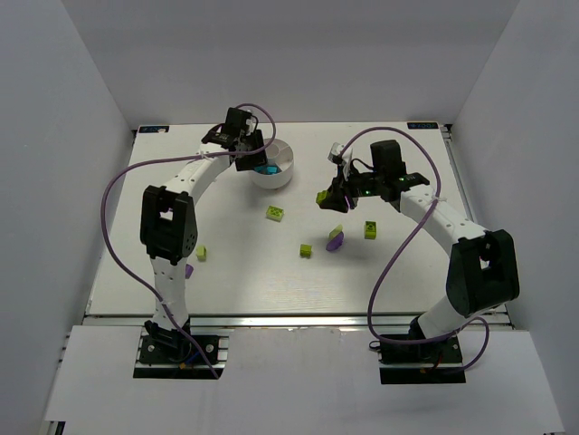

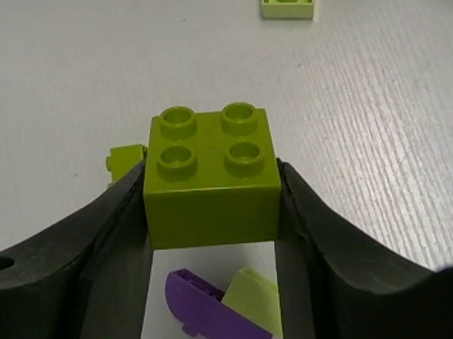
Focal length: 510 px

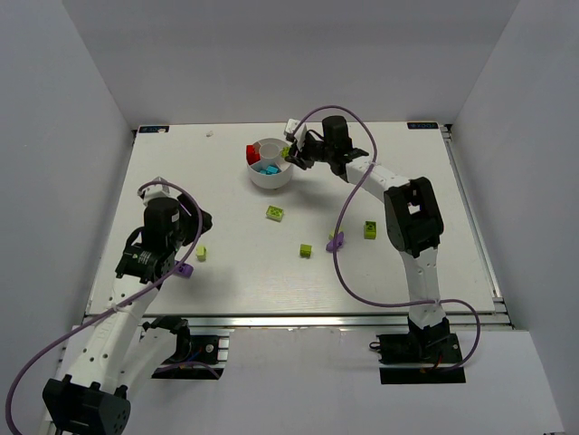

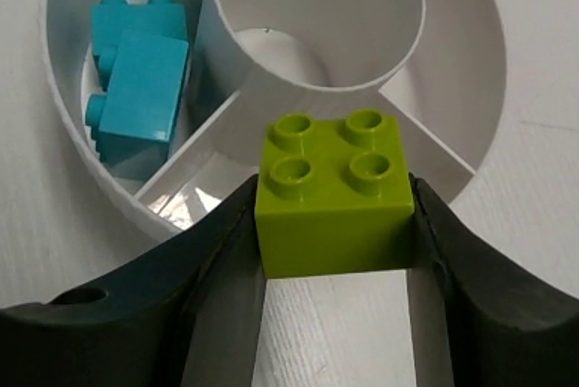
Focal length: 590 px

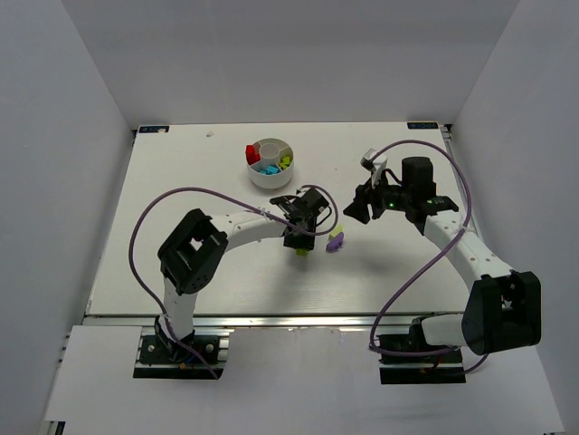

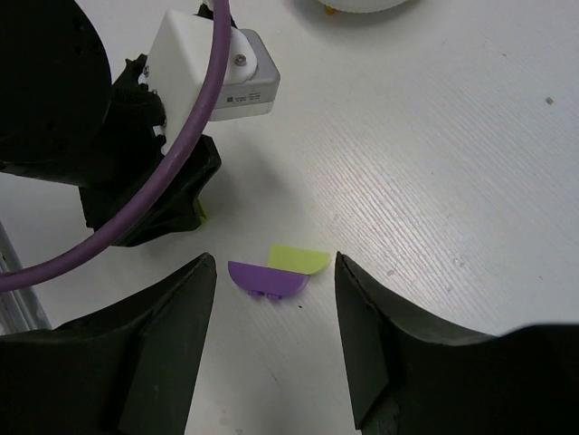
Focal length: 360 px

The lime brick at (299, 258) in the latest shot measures 2.0 cm across.
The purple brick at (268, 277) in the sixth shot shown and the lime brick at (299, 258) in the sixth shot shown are 2.8 cm apart.
